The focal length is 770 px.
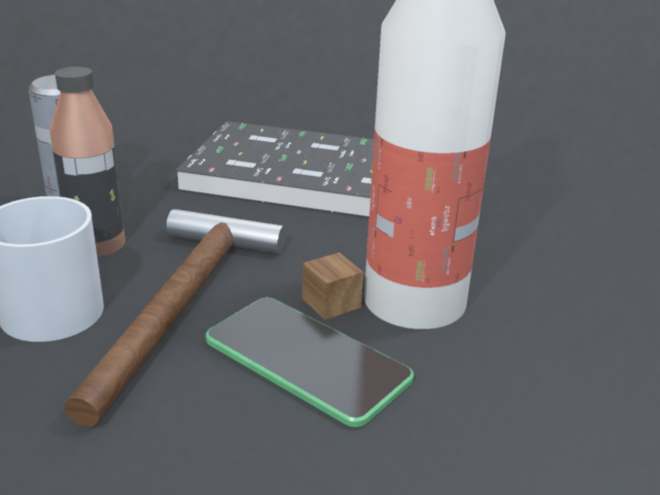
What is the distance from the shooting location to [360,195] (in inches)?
31.04

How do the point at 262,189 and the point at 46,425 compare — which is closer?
the point at 46,425

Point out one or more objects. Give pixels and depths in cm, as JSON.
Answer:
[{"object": "bottle", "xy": [87, 157], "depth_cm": 66.5}, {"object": "hammer", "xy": [168, 304], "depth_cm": 61.1}, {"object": "book", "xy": [283, 168], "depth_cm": 84.0}, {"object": "mug", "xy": [48, 272], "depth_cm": 57.4}]

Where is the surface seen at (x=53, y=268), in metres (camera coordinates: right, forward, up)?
(-0.205, 0.575, -0.016)

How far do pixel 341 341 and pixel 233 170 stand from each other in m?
0.301

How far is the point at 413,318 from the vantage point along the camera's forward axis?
627mm

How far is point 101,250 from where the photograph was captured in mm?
712

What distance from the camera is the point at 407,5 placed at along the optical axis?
52.8 centimetres

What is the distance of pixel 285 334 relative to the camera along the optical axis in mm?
606

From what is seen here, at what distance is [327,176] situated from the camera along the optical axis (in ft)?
2.707

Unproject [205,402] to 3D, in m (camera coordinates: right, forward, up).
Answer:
(-0.088, 0.548, -0.109)

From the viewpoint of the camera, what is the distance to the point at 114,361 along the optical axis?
1.783 feet

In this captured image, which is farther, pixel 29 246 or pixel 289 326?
pixel 289 326

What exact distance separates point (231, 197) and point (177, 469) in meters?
0.387

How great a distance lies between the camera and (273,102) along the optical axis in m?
1.090

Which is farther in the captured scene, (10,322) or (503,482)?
(10,322)

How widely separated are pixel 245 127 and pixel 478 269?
368 millimetres

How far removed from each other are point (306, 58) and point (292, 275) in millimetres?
671
